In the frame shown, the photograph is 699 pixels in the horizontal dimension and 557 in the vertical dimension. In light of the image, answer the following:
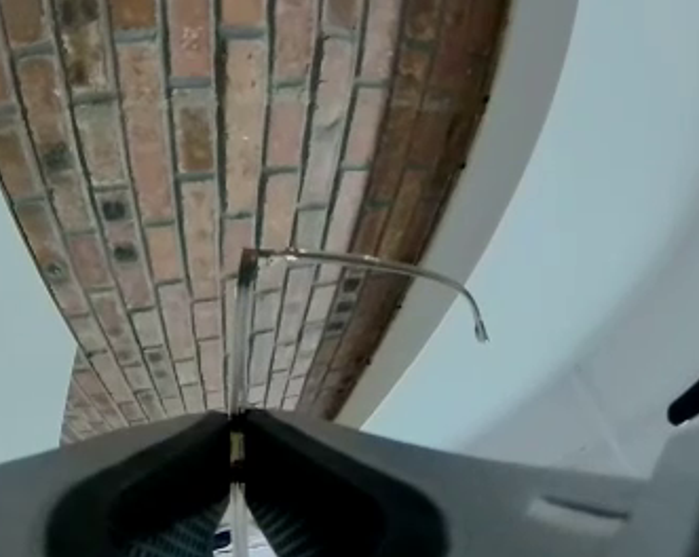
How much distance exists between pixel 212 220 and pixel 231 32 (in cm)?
25.6

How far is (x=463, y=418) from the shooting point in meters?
0.935

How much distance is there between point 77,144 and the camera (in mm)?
265

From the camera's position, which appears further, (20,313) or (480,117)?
(480,117)

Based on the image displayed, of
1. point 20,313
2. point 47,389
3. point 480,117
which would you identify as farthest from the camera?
point 480,117

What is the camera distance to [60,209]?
301 millimetres

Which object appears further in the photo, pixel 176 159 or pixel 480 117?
pixel 480 117

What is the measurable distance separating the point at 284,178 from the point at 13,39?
1.270 ft

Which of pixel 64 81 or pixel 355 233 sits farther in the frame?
pixel 355 233

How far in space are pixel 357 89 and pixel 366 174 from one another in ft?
0.443

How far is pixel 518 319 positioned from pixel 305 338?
470 mm

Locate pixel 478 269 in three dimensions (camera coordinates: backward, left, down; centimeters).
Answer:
(-53.2, -20.8, -1.4)

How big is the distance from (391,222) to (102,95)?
1.654 ft

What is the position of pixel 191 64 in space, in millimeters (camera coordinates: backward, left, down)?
(-280, 160, -243)

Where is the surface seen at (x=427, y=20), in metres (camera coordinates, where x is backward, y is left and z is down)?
(-0.371, -0.128, -0.337)

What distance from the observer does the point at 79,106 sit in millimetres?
241

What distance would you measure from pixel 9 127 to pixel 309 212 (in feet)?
1.445

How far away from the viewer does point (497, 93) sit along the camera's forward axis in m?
0.430

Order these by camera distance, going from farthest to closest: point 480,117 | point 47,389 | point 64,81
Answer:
point 480,117
point 47,389
point 64,81

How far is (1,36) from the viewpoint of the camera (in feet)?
0.474

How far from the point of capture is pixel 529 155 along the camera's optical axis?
0.409 metres

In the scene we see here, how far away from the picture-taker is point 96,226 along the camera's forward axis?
0.345 m

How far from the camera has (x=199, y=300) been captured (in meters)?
0.531
